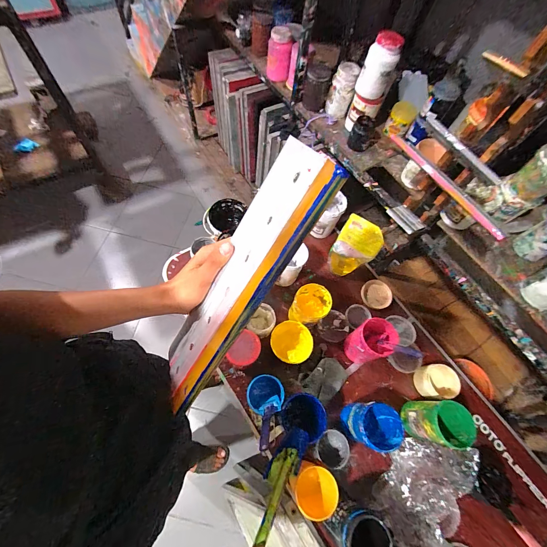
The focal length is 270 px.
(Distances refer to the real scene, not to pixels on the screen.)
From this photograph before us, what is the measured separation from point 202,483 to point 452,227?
1393mm

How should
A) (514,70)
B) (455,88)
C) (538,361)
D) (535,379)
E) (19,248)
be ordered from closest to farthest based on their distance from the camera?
(514,70), (538,361), (455,88), (535,379), (19,248)

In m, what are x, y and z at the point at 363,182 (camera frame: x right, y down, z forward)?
(0.335, -0.340, 1.011)

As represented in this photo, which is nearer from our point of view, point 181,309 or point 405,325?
point 181,309

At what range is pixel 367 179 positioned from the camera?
3.274ft

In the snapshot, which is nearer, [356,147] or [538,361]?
[538,361]

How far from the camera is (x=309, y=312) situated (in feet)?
2.611

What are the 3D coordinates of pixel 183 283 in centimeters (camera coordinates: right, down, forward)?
(-11.5, 1.3, 34.3)

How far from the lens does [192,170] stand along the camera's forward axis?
1.793m

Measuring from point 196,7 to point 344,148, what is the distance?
878mm

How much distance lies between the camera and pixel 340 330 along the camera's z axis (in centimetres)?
80.9

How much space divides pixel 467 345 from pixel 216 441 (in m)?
1.289

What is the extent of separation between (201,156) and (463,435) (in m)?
1.940

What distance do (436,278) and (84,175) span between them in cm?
210.4

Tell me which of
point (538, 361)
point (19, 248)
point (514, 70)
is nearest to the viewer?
point (514, 70)

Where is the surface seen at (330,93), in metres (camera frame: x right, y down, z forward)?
(0.220, -0.688, 1.034)

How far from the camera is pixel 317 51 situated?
1.065 metres

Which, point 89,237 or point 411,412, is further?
point 89,237

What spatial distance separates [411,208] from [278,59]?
83.6cm

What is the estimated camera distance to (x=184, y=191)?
1.812 metres

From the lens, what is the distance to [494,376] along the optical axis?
131.9cm

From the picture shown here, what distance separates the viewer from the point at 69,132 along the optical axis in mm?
1539

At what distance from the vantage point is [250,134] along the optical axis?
4.991 feet
